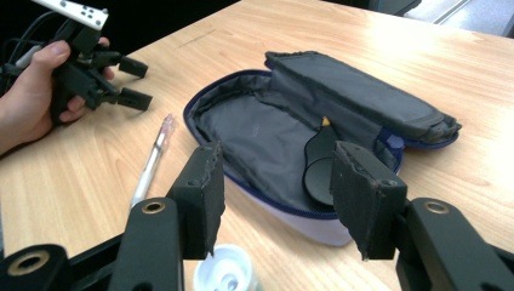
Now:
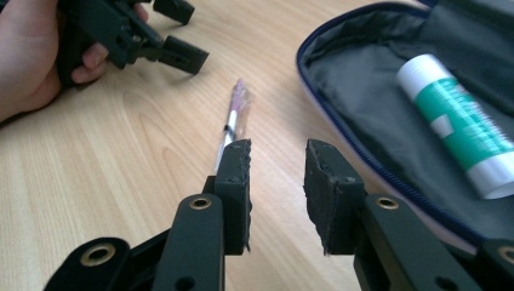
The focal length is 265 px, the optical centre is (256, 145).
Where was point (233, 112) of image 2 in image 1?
[161, 134]
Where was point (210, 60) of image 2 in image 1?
[154, 101]
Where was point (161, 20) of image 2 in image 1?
[124, 76]
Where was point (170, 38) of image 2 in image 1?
[124, 89]
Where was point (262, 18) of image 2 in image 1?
[195, 72]
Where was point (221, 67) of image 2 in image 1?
[161, 106]
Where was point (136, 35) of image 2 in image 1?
[100, 89]
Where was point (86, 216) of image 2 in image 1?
[64, 202]
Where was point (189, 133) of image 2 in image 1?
[134, 150]
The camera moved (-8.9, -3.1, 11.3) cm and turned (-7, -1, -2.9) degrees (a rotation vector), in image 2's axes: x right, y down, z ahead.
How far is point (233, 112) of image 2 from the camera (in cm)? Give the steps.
In image 1: (161, 134)
Lens distortion: small
Corrected for the turn = (161, 134) rotated by (7, 1, 2.9) degrees = (166, 97)
Parallax in x = 166 - 233 = -67 px
Pixels from centre = 166 - 256 = -90 px
Depth = (focal length * move right - pixels from centre * move ahead) / parallax = (265 * (-8.9) - (-90) * 11.3) / (-67) = (-2358.5 - (-1017)) / (-67) = -1341.5 / (-67) = 20.0 cm
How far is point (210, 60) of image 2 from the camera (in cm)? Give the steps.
In image 1: (154, 101)
Lens distortion: small
Corrected for the turn = (154, 101) rotated by (7, 1, 2.9) degrees = (160, 62)
Parallax in x = 160 - 210 = -50 px
Pixels from centre = 160 - 256 = -96 px
Depth = (focal length * move right - pixels from centre * move ahead) / parallax = (265 * (-8.9) - (-96) * 11.3) / (-50) = (-2358.5 - (-1084.8)) / (-50) = -1273.7 / (-50) = 25.5 cm
